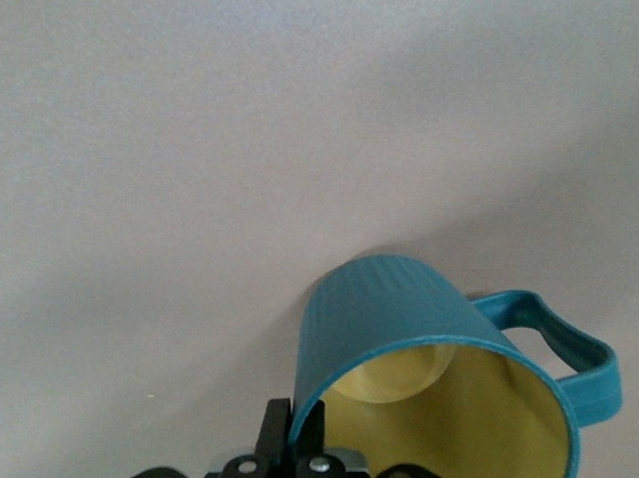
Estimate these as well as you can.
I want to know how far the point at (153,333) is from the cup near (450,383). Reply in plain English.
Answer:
Around 5.5 in.
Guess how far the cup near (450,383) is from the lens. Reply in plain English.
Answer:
Close to 8.5 in.
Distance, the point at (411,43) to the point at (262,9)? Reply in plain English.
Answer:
Roughly 2.4 in.
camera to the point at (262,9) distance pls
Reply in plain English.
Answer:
Estimated at 7.6 in.
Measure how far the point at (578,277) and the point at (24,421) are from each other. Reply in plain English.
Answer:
Close to 11.2 in.
